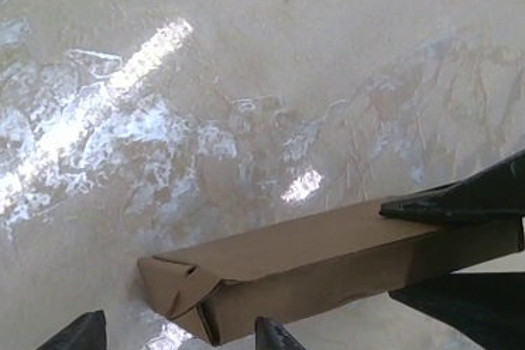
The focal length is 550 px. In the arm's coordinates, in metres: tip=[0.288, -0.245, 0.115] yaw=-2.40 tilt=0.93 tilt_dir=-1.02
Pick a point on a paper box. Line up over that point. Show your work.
Paper box: at (292, 270)
Where the gripper would land: (129, 303)
Offset right in the image: about 0.040 m
Offset up in the image: about 0.015 m
Image right, in the arm's axes = (cos(yaw), sin(yaw)) = (cos(-2.40), sin(-2.40)) = (-0.737, -0.675)
Image up, in the arm's axes = (-sin(yaw), cos(yaw)) = (0.675, -0.737)
Move = offset right * image right + offset up * image up = 0.040 * (-0.737, -0.675) + 0.015 * (0.675, -0.737) = (-0.019, -0.038) m
Target = tip + move = (0.288, -0.245) + (-0.019, -0.038) = (0.269, -0.283) m
Distance to move = sqrt((-0.019)^2 + (-0.038)^2) = 0.042 m
Lined up to begin with (within 0.02 m)? 0.042 >= 0.02, so no
